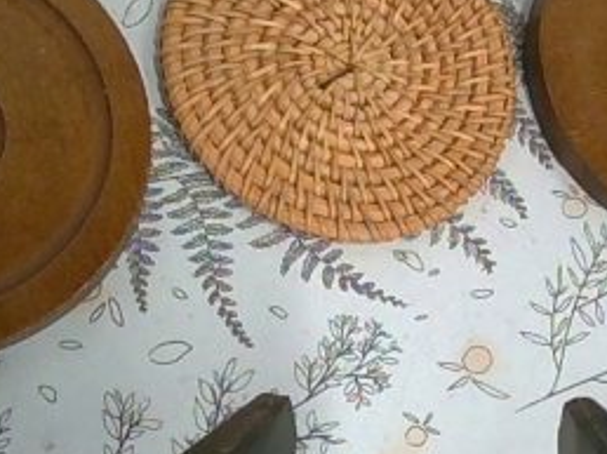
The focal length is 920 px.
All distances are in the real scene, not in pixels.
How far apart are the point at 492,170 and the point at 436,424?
75 mm

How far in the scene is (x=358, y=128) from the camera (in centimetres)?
25.4

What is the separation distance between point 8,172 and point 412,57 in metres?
0.110

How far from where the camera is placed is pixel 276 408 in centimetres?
14.2

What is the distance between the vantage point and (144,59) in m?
0.254

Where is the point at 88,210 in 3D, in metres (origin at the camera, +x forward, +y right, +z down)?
(0.232, -0.051, -0.004)

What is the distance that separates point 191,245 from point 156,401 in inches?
1.61

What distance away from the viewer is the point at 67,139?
23.6 centimetres

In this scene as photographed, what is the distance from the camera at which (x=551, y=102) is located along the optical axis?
0.262 meters

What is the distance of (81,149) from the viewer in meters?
0.236

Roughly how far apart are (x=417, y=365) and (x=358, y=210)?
0.045m

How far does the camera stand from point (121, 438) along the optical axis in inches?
9.12

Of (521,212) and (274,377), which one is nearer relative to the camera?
(274,377)

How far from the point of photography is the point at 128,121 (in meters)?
0.238

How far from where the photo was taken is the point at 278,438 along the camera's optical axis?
0.141 m

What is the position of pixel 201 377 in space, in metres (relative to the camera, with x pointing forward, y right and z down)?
(0.238, -0.026, 0.039)

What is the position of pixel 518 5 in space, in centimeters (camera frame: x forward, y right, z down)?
(27.8, 6.6, -6.7)

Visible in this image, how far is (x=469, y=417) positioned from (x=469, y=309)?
1.19 inches

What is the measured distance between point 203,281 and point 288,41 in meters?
0.069
